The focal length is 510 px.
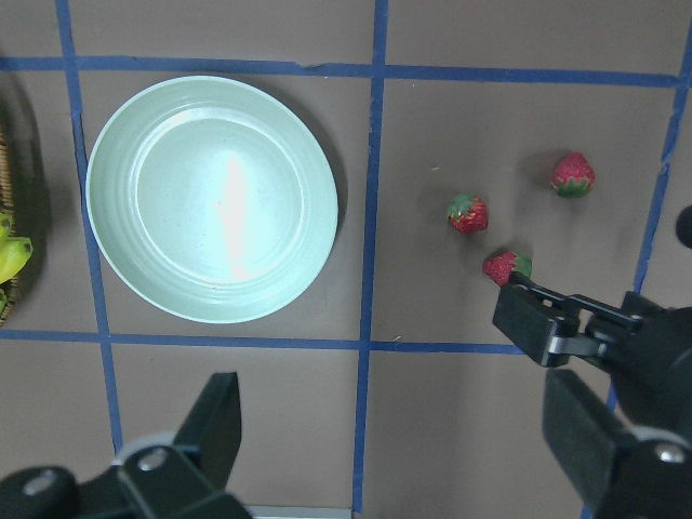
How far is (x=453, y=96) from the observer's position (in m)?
0.398

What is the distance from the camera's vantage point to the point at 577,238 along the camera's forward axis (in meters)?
0.434

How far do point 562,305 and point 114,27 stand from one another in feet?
1.242

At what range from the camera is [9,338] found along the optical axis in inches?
18.34

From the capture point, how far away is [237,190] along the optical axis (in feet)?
1.365

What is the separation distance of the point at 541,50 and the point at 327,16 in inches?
6.51

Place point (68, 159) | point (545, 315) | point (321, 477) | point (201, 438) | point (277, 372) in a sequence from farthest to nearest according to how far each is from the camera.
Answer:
point (321, 477), point (277, 372), point (68, 159), point (545, 315), point (201, 438)

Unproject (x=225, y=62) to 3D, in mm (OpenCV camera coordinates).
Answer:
(-100, -151, 390)

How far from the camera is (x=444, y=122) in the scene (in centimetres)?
40.4

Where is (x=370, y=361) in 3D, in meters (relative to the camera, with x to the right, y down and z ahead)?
(0.014, 0.096, 0.472)

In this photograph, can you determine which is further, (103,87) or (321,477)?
(321,477)

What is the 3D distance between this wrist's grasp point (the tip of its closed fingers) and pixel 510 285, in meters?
0.183

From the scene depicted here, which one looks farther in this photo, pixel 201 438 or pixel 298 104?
pixel 298 104

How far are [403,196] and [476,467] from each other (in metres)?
0.288

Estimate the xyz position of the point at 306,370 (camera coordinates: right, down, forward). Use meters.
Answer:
(-0.045, 0.105, 0.475)

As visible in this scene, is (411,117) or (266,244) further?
(266,244)

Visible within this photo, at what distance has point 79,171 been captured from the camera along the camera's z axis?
0.417 m

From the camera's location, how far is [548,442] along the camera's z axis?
0.142 meters

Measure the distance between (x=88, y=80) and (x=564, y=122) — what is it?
1.240 feet

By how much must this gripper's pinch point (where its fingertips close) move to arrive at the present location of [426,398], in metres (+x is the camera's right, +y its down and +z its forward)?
(0.057, 0.096, 0.325)

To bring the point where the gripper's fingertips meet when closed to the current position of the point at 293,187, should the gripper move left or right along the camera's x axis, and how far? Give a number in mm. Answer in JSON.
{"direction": "left", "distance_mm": 61}

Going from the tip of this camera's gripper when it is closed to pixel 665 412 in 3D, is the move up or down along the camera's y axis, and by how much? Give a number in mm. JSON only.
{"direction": "down", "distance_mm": 31}

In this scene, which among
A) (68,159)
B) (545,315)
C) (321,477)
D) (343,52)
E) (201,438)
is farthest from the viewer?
(321,477)

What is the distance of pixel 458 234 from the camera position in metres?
0.433

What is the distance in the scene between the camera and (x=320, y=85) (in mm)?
395

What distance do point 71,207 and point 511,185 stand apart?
0.370 metres

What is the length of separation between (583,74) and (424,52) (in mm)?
125
